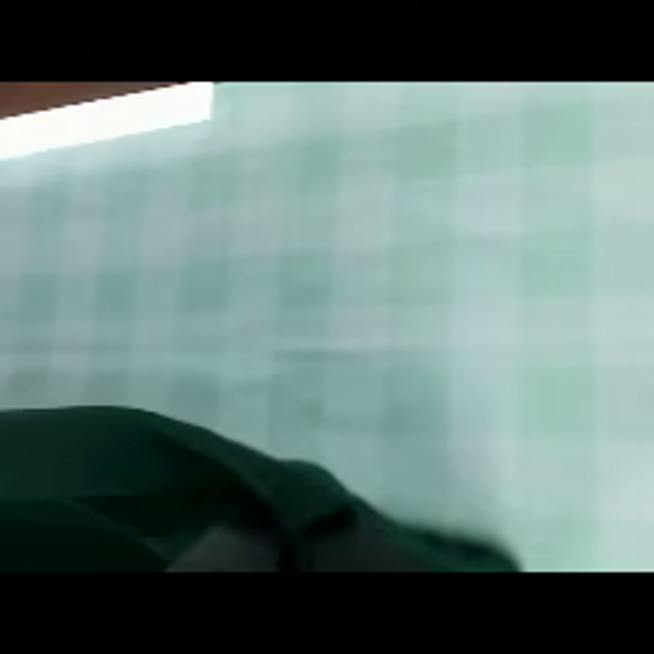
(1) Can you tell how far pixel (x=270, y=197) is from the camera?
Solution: 47.1 centimeters.
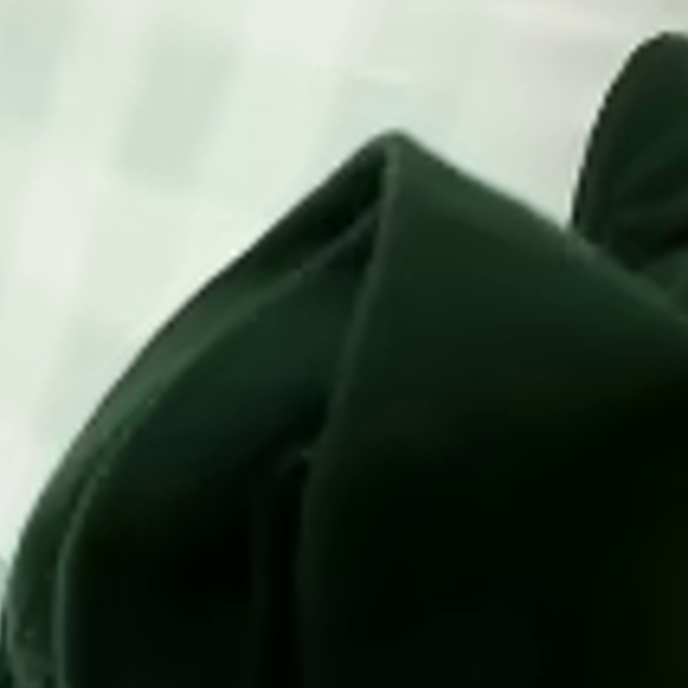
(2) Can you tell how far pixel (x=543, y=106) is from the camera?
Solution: 30.8 centimeters.
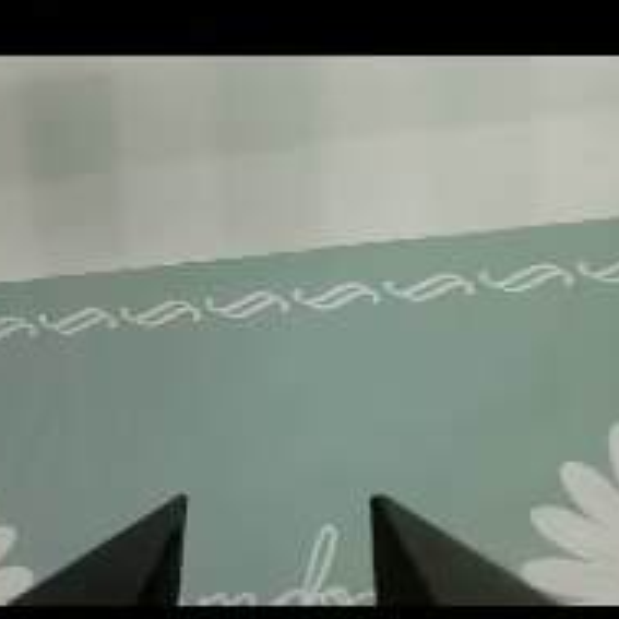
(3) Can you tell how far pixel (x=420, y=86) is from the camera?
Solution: 29.6 centimeters.
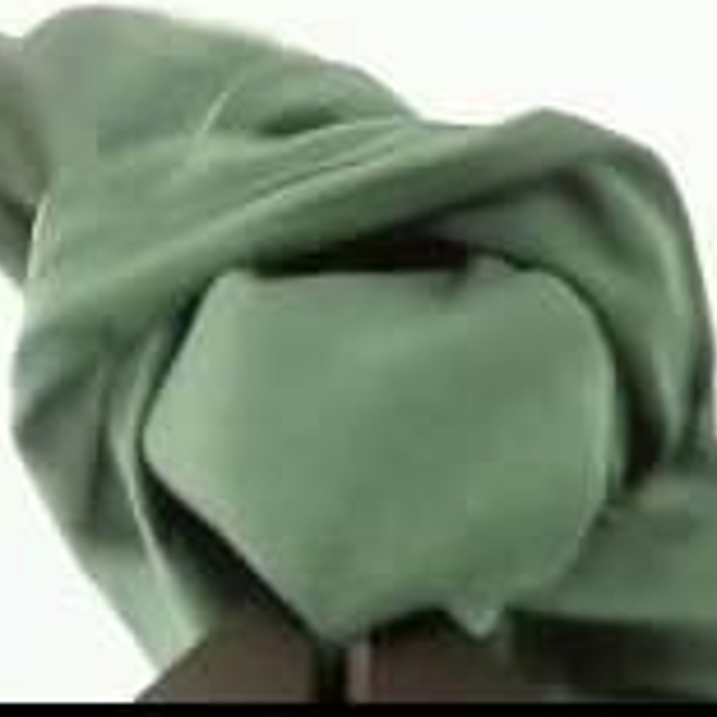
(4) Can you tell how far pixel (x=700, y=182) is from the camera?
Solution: 46.8 centimeters.
